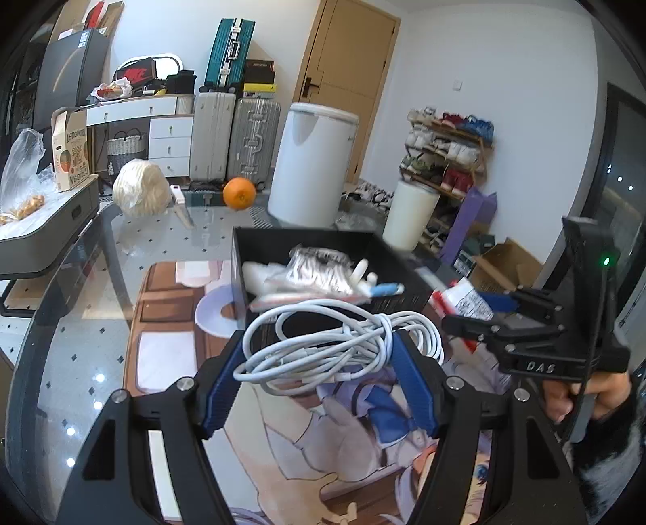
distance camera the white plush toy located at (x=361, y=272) 0.3 m
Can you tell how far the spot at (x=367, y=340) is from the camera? 0.1 m
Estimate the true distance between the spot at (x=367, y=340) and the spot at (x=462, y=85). 2.2 m
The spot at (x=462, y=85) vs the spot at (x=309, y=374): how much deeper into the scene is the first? 1.2 m
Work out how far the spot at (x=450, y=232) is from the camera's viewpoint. 1.4 m
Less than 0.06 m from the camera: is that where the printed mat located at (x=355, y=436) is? Nope
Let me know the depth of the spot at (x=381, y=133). 2.3 m
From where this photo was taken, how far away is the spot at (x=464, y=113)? 1.4 m
